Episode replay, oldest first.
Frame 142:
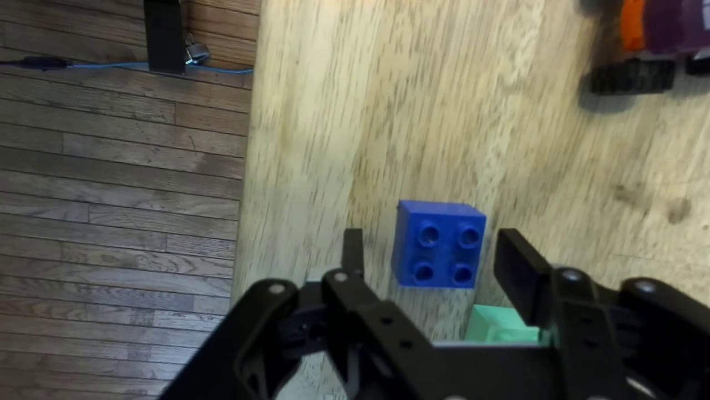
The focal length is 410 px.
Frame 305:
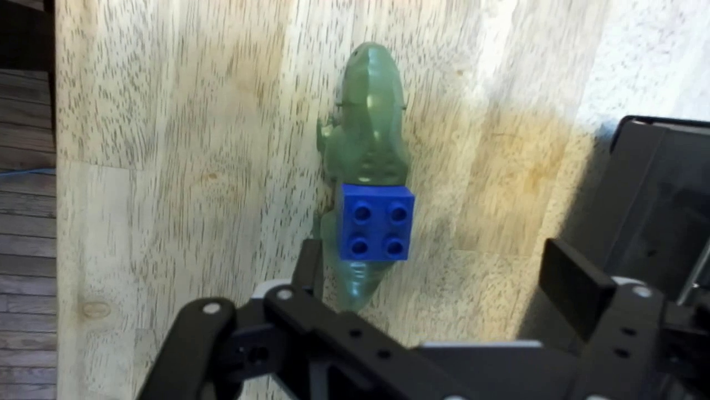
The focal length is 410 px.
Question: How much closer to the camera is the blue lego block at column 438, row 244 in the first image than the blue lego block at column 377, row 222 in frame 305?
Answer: 1.4 inches.

